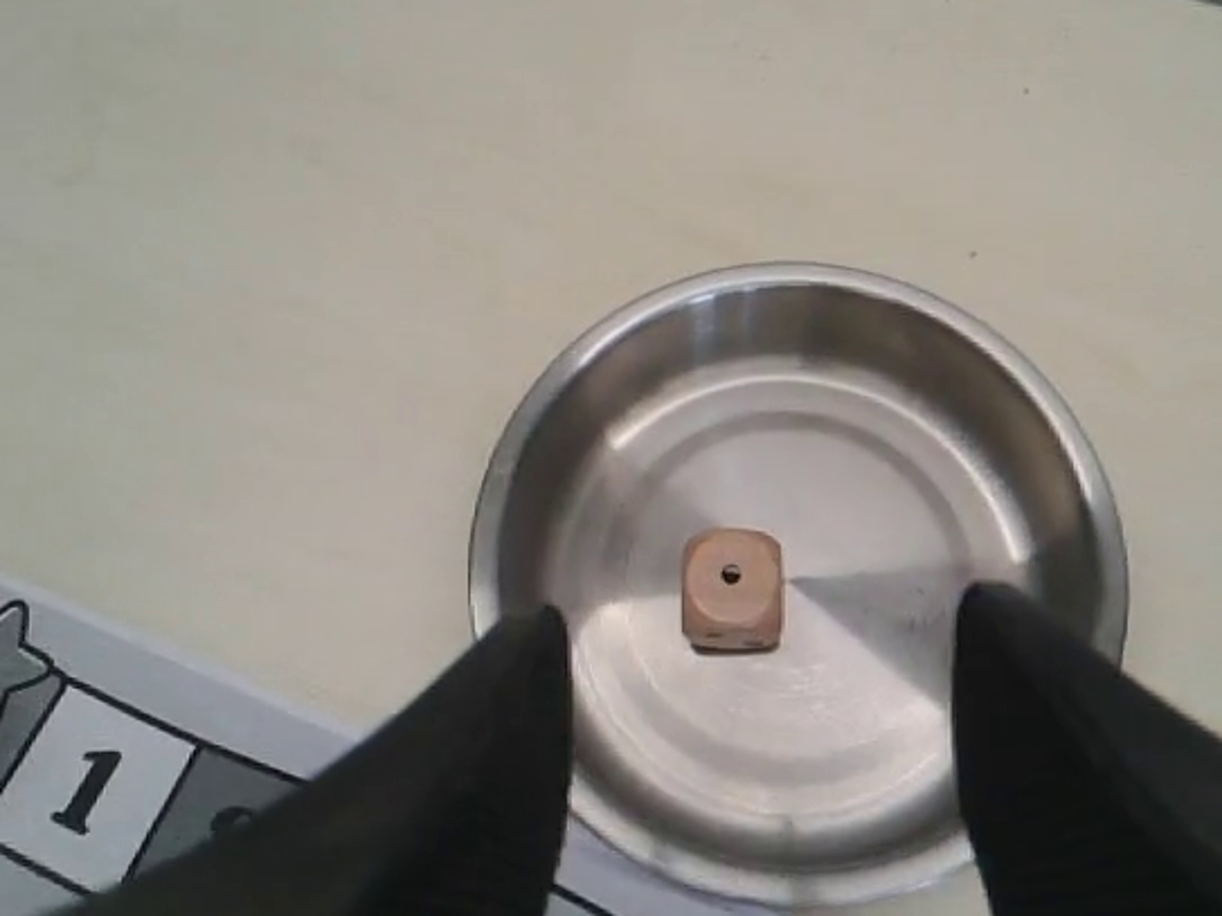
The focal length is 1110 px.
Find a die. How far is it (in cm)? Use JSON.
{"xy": [730, 590], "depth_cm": 30.8}
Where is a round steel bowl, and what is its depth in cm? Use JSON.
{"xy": [901, 811], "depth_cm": 31.2}
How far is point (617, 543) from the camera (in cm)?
34.6
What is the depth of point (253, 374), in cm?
37.2
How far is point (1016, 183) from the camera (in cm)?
40.2
